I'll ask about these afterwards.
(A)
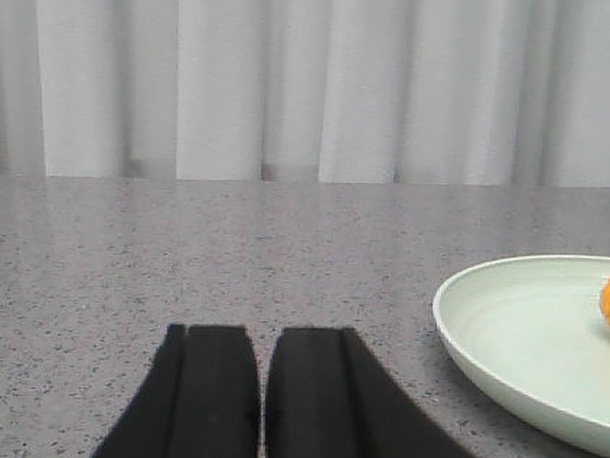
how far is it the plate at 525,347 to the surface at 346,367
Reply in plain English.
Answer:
Straight line: 0.290 metres.
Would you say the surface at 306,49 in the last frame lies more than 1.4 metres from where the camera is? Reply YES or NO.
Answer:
NO
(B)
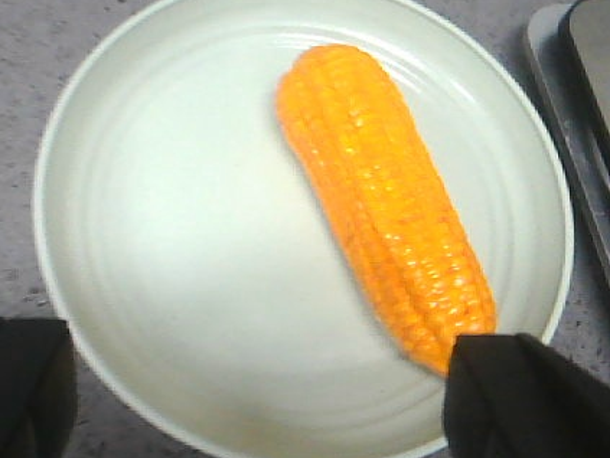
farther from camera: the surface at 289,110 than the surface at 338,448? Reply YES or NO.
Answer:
YES
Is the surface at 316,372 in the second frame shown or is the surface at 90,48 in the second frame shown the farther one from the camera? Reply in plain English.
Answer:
The surface at 90,48 in the second frame shown is the more distant one.
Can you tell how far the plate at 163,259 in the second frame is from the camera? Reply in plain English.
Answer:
Around 0.262 metres.
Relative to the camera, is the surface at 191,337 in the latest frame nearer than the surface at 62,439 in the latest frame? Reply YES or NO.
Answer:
NO
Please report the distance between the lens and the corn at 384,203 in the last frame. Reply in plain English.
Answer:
Close to 0.251 metres.
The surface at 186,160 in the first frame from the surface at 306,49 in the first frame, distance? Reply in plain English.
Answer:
About 0.159 metres.
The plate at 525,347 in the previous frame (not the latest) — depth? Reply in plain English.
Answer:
0.370 metres, roughly.
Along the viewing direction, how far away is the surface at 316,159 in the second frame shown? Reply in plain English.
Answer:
That's 0.267 metres.
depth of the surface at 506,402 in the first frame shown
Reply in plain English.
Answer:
That's 0.297 metres.
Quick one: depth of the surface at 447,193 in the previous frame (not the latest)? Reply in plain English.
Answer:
I'd say 0.686 metres.
